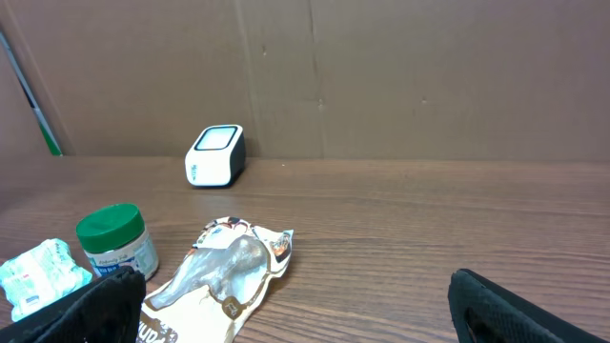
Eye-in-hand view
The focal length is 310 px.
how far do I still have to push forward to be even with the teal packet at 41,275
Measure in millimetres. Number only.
214
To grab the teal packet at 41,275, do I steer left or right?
left
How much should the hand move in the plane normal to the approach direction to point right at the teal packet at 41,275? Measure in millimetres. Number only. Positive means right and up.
(-321, -203)
